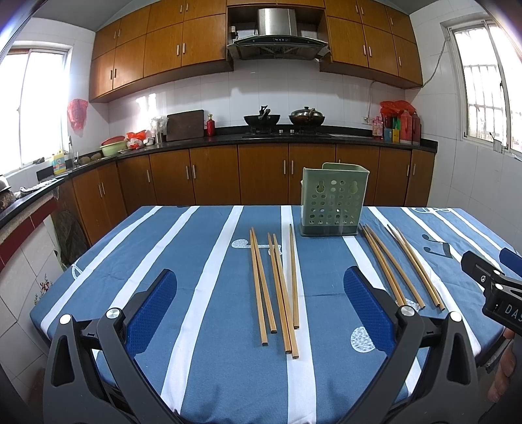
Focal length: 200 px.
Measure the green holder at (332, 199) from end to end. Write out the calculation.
Real span ≈ 15.7 cm
Edge pixels: (334, 236), (336, 162)
Span in the image = √((336 − 334)² + (236 − 162)²) = 74 px
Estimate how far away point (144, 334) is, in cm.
6.6
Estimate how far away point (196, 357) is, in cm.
17.2
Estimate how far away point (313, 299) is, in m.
0.255
